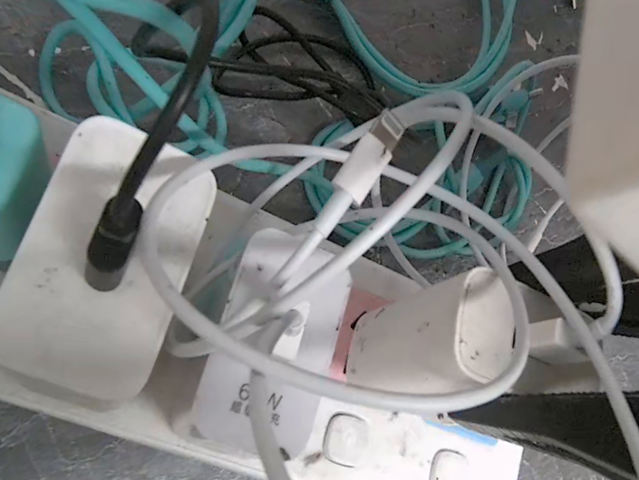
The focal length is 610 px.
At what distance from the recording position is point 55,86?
0.227 meters

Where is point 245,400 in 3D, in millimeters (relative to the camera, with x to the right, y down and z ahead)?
(-16, 35, 138)

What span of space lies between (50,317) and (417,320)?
8.1 cm

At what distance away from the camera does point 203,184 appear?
14.0cm

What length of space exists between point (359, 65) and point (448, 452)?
156mm

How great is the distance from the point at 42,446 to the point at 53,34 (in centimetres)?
13.0

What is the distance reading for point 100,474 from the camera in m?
0.201

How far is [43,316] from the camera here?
125 millimetres

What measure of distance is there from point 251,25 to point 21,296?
0.163 meters

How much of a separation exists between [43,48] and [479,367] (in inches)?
7.13

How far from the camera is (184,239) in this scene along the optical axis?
5.41 inches

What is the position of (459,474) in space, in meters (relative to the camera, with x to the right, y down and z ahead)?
(0.048, 0.074, 0.193)

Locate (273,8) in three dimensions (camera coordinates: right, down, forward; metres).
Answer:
(-0.017, -0.086, 0.264)

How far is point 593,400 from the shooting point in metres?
0.116

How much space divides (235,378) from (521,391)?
0.224ft

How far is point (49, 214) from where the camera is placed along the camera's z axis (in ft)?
0.429

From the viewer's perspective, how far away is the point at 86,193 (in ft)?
0.438

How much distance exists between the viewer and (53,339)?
0.125 metres
